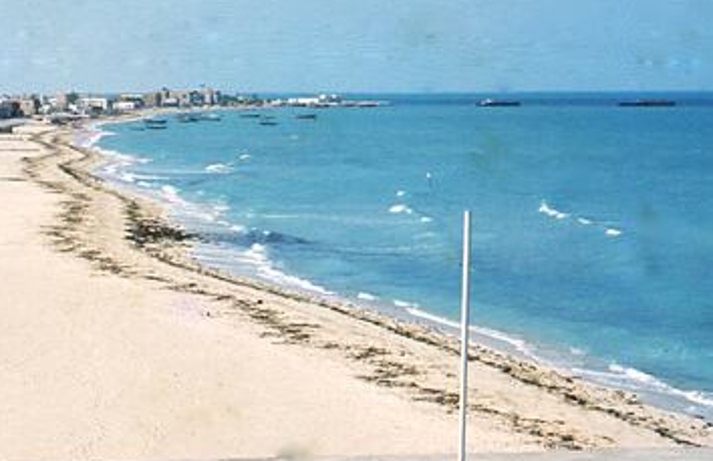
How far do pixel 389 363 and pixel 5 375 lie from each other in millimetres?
4781

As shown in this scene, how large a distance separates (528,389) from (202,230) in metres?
21.3

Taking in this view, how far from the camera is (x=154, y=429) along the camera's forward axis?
14.1 m

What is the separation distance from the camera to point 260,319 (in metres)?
22.2

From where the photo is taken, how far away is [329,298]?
85.5ft

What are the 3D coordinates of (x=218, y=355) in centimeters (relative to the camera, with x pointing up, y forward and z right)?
(-150, 1854, -165)

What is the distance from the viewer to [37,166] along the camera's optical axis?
68269mm

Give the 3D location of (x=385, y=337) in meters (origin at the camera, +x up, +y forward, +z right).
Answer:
(-1.46, 21.47, 0.39)

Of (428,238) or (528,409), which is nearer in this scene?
(528,409)

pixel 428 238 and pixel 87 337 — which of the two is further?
pixel 428 238

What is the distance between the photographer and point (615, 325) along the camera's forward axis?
25783 mm

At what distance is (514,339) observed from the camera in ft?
76.7

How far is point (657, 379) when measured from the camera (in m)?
20.8

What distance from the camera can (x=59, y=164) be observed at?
7072 cm

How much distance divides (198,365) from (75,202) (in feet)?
94.2

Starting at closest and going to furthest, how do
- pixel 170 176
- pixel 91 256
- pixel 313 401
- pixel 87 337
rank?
pixel 313 401 < pixel 87 337 < pixel 91 256 < pixel 170 176

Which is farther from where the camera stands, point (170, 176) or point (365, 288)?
point (170, 176)

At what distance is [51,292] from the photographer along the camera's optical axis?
24.1 m

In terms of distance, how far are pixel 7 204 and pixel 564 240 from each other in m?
15.9

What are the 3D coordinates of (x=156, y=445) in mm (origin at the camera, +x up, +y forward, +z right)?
(-1855, 13276, -1718)

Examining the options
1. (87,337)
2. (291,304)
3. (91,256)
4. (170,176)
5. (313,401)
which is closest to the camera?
(313,401)

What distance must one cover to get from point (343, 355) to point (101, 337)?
3.14m

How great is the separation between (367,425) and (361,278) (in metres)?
15.5
